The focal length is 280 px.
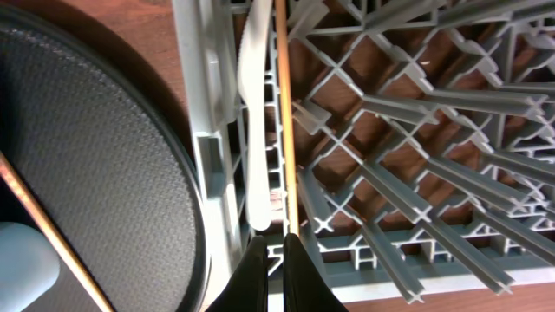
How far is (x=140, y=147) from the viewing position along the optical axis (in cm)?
22.5

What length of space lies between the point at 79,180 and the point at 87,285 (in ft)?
0.33

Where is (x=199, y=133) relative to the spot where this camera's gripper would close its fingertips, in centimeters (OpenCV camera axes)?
(-3.4, -4.5, 3.2)

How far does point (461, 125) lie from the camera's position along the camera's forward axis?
0.740 feet

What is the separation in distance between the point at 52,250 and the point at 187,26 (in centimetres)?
24.3

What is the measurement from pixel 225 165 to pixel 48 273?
215 millimetres

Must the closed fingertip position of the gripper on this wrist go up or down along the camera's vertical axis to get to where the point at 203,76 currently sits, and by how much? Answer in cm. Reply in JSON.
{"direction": "up", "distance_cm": 7.0}

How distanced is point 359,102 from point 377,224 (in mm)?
102

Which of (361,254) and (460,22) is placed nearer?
(460,22)

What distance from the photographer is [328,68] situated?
214mm

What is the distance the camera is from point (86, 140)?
8.74 inches

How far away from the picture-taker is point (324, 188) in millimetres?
241

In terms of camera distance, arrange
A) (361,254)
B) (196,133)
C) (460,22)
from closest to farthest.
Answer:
(196,133), (460,22), (361,254)

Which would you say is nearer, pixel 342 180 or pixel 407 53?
pixel 407 53

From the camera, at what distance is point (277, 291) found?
23.5cm

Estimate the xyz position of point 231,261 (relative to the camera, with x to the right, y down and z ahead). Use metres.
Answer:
(-0.023, 0.057, 0.151)

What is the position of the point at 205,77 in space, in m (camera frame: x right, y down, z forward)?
(-0.032, -0.035, 0.127)

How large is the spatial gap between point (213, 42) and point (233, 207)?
0.303 ft

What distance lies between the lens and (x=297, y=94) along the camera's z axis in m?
0.22

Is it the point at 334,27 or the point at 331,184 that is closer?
the point at 334,27

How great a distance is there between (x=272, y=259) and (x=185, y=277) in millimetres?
84

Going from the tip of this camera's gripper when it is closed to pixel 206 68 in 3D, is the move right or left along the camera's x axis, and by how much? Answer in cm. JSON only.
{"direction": "left", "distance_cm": 3.1}

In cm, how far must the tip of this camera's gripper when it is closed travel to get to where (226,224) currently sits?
5.6

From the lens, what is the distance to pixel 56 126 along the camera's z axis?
0.717ft

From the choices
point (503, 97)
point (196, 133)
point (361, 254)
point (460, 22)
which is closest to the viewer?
point (196, 133)

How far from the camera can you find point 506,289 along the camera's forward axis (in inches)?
6.43

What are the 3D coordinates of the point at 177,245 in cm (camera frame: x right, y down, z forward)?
(-8.7, 8.1, 24.9)
